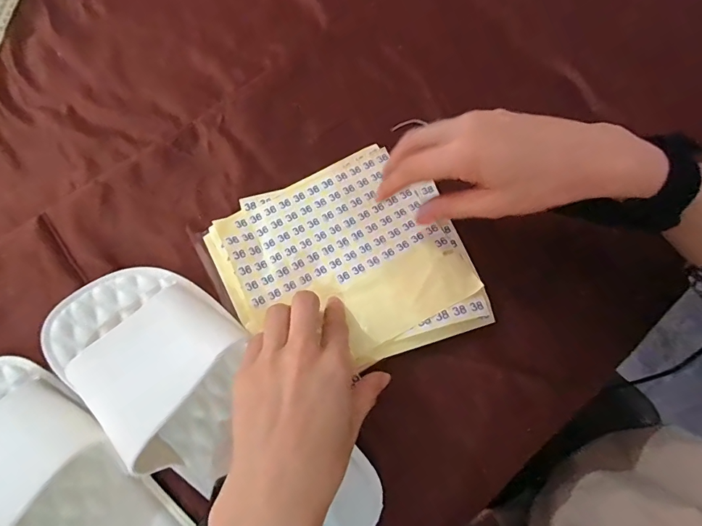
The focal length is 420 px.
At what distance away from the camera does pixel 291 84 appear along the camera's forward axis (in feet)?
1.438

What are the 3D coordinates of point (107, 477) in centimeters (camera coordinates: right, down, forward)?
(-16.9, 14.9, 29.3)

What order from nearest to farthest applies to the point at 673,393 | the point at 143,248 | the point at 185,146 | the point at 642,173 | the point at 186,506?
the point at 642,173
the point at 186,506
the point at 143,248
the point at 185,146
the point at 673,393

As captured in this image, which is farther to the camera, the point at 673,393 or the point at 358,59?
the point at 673,393

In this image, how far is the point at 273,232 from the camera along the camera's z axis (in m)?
0.363

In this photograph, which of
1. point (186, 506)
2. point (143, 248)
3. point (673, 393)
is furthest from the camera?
point (673, 393)

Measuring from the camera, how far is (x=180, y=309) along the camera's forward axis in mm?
303

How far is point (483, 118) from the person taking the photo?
10.70 inches

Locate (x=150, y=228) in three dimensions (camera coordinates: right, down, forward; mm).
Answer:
(-182, -31, 383)

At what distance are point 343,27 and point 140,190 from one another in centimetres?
28.0

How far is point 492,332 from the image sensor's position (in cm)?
32.1

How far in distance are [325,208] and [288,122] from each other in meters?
0.111

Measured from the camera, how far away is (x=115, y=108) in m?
0.443

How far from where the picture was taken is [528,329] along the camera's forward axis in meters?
0.326

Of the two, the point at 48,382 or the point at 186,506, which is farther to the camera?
the point at 48,382

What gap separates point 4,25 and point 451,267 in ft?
1.980

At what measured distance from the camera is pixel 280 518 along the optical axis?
0.201 m

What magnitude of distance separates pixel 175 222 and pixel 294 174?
11.8 cm

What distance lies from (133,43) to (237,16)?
0.399 feet

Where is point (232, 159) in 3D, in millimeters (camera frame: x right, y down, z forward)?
(-114, -100, 407)

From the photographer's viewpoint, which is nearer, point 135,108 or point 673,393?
point 135,108

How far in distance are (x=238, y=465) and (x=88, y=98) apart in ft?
1.410

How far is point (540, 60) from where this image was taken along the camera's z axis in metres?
0.417
